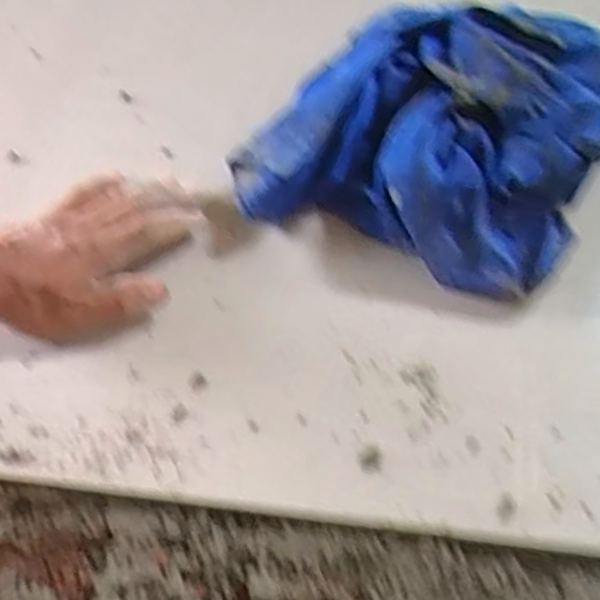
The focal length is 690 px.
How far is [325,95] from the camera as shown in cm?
48.4

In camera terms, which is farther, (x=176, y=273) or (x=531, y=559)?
(x=176, y=273)

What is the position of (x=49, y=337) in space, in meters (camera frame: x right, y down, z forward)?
(-0.158, 0.024, 0.436)

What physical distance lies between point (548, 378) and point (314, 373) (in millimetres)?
144

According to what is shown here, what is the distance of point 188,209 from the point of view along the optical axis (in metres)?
0.474

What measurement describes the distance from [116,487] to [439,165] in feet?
0.906

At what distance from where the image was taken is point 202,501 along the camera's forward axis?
38.9 cm

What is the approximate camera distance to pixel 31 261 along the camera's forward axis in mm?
429

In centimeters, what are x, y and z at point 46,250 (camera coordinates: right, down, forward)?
(-15.9, -3.1, 43.6)

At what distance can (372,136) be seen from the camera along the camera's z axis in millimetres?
489

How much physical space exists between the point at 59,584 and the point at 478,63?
41.3 cm

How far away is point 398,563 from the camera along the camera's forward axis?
379 millimetres

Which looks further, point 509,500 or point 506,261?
point 506,261

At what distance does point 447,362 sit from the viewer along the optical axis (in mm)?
433

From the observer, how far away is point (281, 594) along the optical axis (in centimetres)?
37.0

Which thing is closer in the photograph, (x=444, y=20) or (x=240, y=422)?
(x=240, y=422)

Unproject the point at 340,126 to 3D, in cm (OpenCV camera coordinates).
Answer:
(2.7, -11.4, 45.6)

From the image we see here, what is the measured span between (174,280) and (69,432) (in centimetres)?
12.4

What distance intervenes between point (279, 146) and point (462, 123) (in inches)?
4.80

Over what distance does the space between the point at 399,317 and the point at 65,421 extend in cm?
21.9

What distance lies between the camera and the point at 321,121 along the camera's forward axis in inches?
18.49
